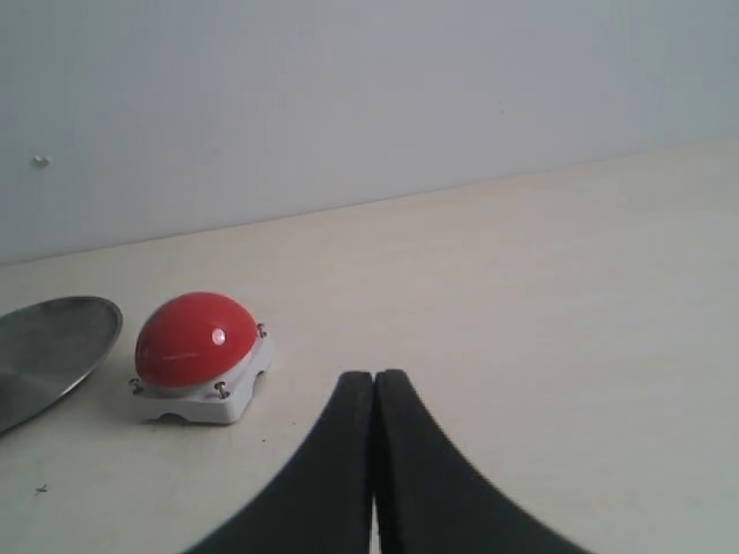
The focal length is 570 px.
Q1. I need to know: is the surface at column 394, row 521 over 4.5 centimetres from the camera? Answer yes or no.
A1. yes

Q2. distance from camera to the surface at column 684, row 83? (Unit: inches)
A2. 25.2 inches

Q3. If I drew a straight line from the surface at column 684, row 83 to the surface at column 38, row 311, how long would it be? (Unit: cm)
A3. 74.7 centimetres

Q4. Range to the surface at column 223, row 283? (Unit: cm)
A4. 60.9 centimetres

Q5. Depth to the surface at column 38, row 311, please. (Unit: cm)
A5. 61.3 centimetres

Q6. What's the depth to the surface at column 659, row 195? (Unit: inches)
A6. 23.1 inches

